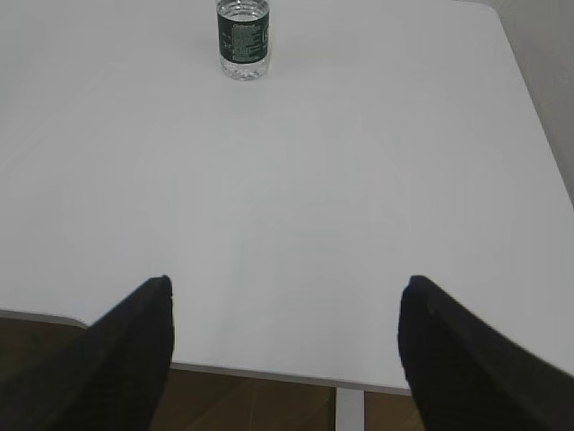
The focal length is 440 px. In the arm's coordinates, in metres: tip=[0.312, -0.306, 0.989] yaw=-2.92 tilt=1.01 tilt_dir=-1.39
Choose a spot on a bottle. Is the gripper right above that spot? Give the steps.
Bottle: at (243, 40)
Where the gripper would land: (259, 413)
Offset right in the picture ≈ -0.026 m
Offset up in the picture ≈ 0.379 m
Picture right, in the arm's axes = (cos(yaw), sin(yaw)) = (cos(-2.92), sin(-2.92)) = (-0.976, -0.220)
Picture up, in the arm's axes = (-sin(yaw), cos(yaw)) = (0.220, -0.976)
Move = offset right * picture right + offset up * picture up = -0.026 * (-0.976, -0.220) + 0.379 * (0.220, -0.976) = (0.109, -0.364) m
Target = tip + move = (0.312, -0.306) + (0.109, -0.364) = (0.421, -0.670) m
Distance to move = sqrt(0.109^2 + (-0.364)^2) = 0.380 m
Lined up (within 0.02 m)? 0.380 >= 0.02, so no
